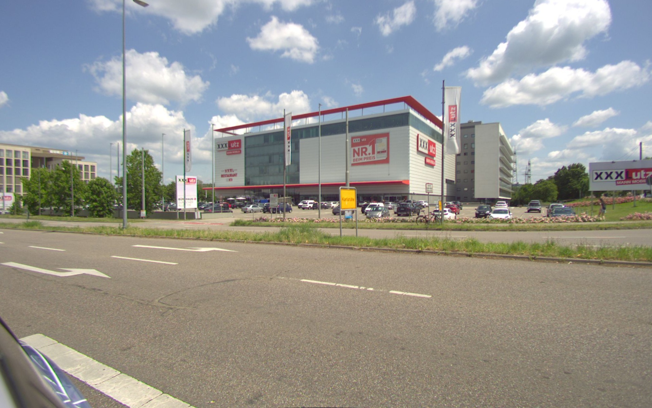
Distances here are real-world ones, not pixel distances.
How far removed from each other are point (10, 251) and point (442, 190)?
2478 centimetres

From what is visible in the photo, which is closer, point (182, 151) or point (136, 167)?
point (182, 151)

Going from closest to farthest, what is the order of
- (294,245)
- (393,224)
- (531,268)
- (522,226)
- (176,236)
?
(531,268)
(294,245)
(176,236)
(522,226)
(393,224)

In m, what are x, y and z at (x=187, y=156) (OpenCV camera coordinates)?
(-16.74, -5.66, 42.55)

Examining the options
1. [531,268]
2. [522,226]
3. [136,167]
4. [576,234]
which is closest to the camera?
[531,268]

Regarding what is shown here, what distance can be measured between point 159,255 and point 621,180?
6310 cm

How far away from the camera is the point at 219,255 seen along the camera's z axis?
920cm

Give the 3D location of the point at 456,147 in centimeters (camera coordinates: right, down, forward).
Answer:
(1031, -412, 2574)

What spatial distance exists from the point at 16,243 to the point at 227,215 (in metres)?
32.6

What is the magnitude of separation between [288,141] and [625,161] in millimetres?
50033

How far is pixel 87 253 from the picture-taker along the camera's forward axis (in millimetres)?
10268

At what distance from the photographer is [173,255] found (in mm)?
9492

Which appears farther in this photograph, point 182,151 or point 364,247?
point 182,151

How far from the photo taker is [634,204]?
170 feet

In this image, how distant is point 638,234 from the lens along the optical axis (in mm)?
14564

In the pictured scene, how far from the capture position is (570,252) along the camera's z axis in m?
7.06

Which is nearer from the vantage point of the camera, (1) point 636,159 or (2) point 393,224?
(2) point 393,224

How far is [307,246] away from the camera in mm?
10192

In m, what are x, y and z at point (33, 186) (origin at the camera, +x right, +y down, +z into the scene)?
(-60.99, -3.45, 71.92)

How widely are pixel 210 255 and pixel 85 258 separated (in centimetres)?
358

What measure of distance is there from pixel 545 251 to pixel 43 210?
309 feet

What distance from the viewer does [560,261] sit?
6.86m

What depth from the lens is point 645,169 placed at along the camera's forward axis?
48.2 metres
